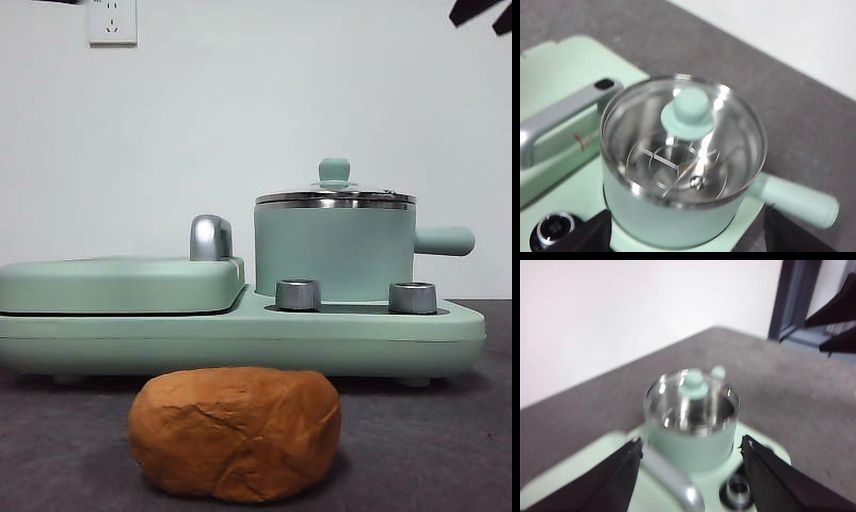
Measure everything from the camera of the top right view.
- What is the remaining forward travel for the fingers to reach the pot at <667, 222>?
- Still 13.7 cm.
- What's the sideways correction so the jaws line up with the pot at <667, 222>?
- Approximately 1.7 cm to the left.
